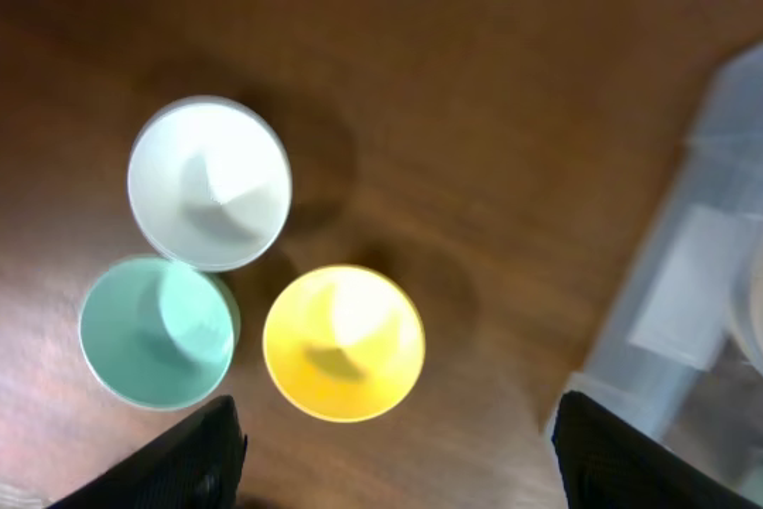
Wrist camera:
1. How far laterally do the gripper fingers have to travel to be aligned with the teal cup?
left by 21.0 centimeters
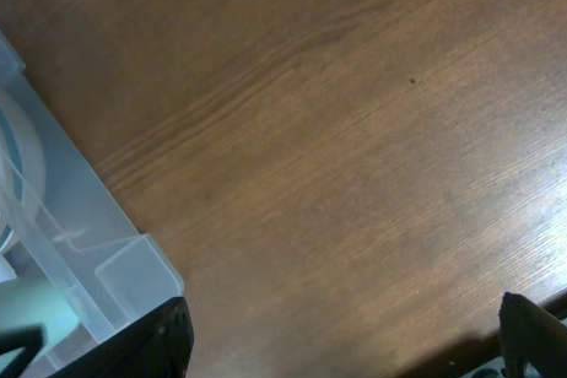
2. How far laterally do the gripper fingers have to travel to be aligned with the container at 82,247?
left by 26.1 centimeters
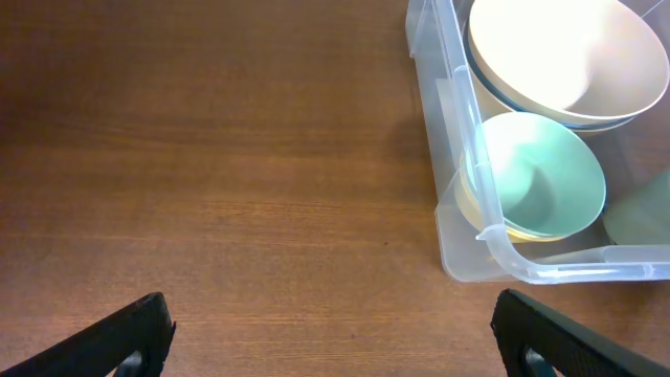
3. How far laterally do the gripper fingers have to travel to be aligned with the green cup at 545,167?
right by 20.8 centimeters
